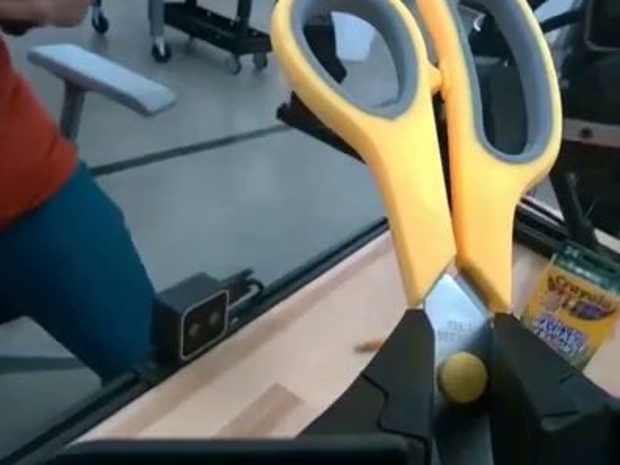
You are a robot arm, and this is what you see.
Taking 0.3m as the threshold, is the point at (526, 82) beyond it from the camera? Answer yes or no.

No

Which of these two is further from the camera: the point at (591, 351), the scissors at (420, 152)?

The point at (591, 351)

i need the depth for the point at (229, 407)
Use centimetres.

~35.3cm

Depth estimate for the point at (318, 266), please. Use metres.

~0.523m

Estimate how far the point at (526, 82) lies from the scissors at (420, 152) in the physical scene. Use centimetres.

~4.5cm

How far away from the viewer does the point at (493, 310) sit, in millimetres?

~103mm

